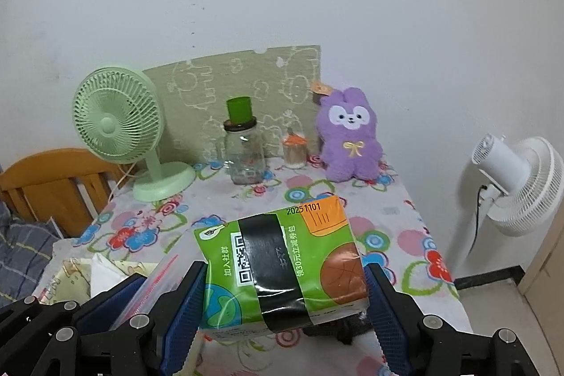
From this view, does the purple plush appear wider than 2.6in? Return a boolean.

true

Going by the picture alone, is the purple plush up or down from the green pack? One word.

up

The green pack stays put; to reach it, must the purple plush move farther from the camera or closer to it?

closer

